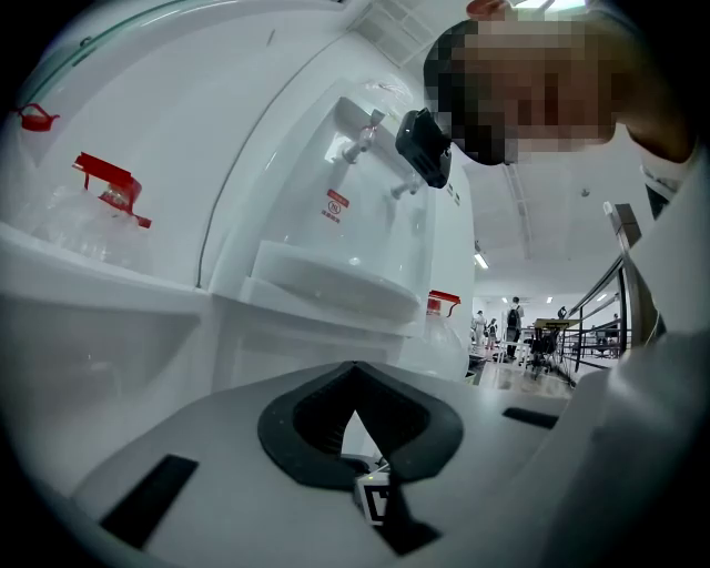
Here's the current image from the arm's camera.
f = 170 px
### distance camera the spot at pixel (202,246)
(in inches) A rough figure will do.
11

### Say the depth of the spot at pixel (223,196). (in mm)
308

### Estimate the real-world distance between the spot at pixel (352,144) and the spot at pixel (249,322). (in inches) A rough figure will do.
12

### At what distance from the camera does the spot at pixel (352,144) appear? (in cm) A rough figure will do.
24

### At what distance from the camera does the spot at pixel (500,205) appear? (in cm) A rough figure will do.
266

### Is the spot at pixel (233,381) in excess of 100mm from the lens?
yes

